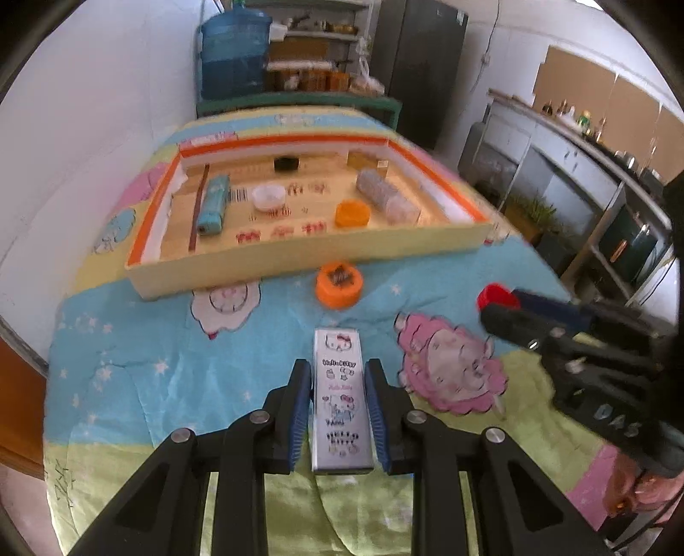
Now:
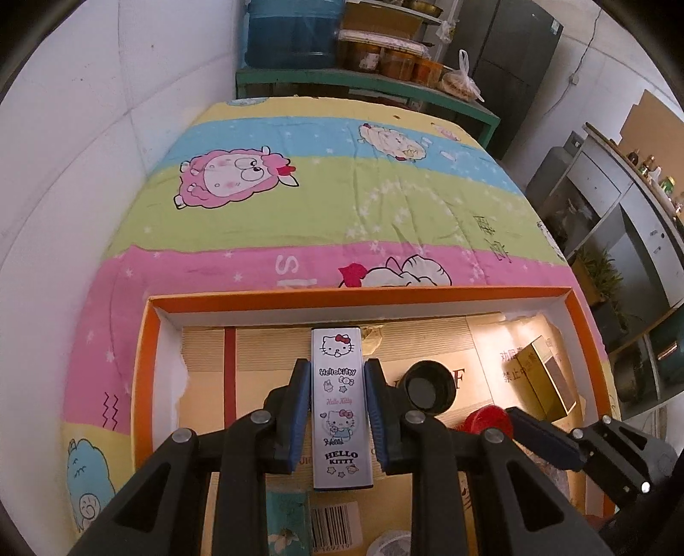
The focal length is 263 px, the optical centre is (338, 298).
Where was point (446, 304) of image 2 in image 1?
[297, 145]
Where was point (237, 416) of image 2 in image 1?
[207, 179]
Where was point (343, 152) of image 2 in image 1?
[263, 126]
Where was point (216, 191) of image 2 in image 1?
hidden
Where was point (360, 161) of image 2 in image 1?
[272, 128]
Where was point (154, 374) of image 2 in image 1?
[176, 168]
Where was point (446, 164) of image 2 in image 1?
[327, 123]
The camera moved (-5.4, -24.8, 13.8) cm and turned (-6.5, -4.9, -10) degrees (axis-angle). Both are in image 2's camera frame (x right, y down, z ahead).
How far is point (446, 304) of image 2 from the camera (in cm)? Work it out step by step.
In image 1: (297, 145)
Lens distortion: too large to triangulate
Depth by eye ≈ 14.6 cm
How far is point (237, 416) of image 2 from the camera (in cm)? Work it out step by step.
In image 1: (207, 179)
Lens distortion: too large to triangulate
Depth by eye ≈ 11.2 cm
